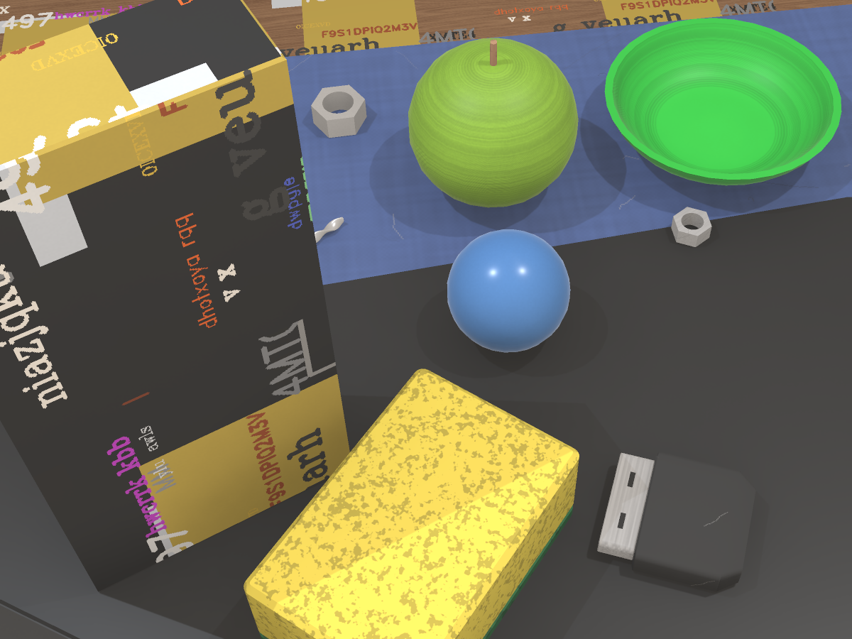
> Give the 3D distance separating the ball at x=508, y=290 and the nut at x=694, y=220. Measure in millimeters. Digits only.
101
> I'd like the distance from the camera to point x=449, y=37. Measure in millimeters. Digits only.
1473
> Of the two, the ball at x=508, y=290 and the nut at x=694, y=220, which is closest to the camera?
ball
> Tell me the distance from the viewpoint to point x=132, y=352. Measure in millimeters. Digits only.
322
